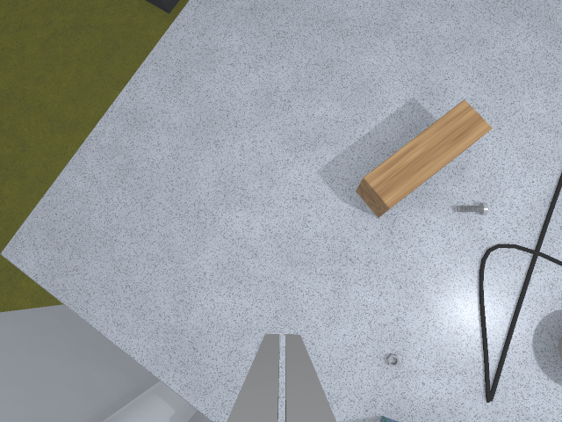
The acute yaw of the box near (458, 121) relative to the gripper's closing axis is 38°.
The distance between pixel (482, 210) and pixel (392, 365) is 22 cm.
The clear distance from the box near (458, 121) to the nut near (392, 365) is 17 cm.
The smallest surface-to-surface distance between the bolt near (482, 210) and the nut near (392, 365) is 19 cm.
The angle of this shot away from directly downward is 11°.
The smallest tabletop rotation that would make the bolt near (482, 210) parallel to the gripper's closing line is 0°.
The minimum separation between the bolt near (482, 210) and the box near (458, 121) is 5 cm.
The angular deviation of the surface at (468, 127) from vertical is 90°.
